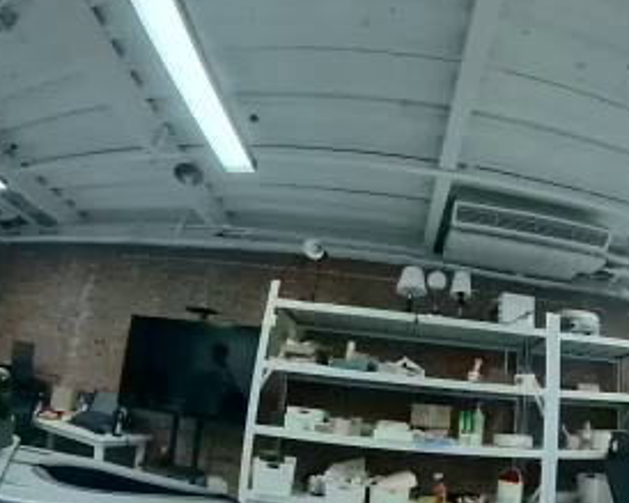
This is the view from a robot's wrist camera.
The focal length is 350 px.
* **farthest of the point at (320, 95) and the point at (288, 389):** the point at (288, 389)
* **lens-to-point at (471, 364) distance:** 255 centimetres
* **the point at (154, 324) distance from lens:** 290 centimetres
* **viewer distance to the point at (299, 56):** 195 centimetres
